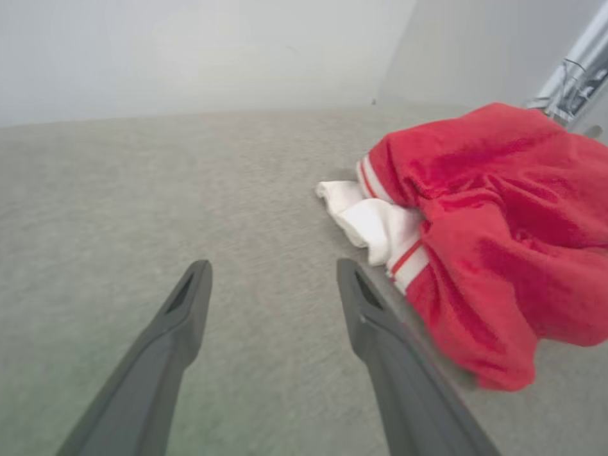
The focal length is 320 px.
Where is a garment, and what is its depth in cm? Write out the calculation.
Location: (521, 188)
Opposite edges: (468, 113), (561, 341)
Apparent size = sqrt((561 - 468)**2 + (341 - 113)**2) = 246 px
Real size ~ 14.5 cm
Distance from the camera = focal length * real size / apparent size = 320 * 14.5 / 246 = 18.9 cm
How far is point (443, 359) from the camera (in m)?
0.17
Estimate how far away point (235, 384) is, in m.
0.14
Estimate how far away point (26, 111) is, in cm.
34.9
